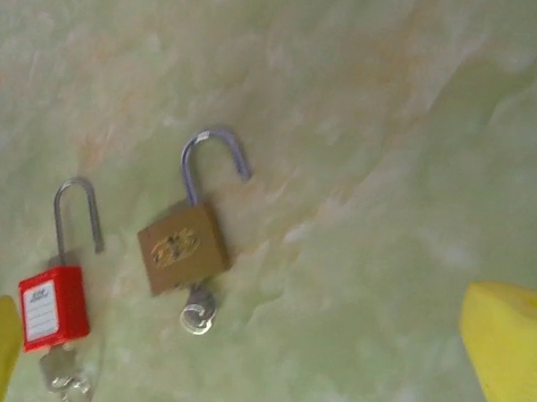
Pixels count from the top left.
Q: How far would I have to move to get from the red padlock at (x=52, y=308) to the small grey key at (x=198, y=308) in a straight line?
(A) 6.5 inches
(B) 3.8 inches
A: (B) 3.8 inches
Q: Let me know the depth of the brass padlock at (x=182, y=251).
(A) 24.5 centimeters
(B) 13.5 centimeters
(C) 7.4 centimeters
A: (A) 24.5 centimeters
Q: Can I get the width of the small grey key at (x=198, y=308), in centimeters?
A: 1.7 centimeters
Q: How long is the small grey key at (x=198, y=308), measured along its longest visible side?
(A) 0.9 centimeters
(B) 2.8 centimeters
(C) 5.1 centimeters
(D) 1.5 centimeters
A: (B) 2.8 centimeters
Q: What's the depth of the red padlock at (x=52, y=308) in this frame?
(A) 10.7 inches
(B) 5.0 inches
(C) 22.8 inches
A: (A) 10.7 inches
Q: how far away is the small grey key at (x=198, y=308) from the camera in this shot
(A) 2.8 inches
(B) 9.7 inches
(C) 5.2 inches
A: (B) 9.7 inches
